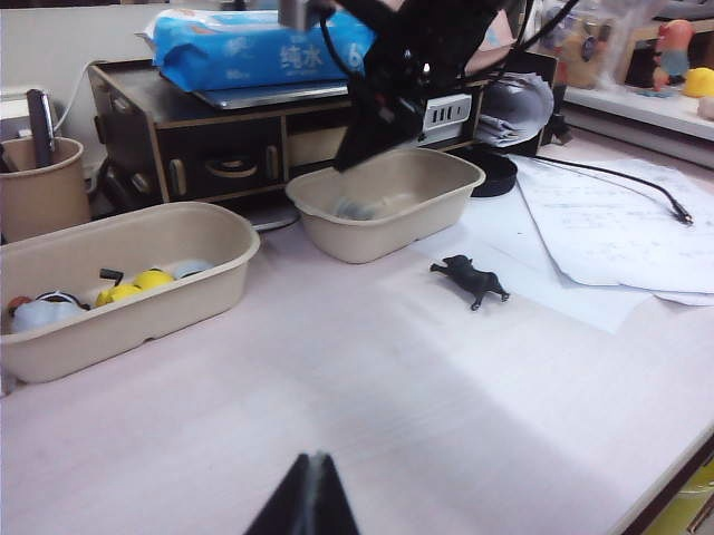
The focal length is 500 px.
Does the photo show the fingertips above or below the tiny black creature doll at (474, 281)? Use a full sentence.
The fingertips appear below the tiny black creature doll at (474, 281) in the photo.
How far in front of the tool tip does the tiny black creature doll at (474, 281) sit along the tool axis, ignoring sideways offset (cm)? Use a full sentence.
In the gripper's forward direction, the gap from the tips to the tiny black creature doll at (474, 281) measures 26.9 cm.
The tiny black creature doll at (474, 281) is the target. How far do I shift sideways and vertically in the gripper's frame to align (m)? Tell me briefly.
It's 0.089 m right and 0.116 m down.
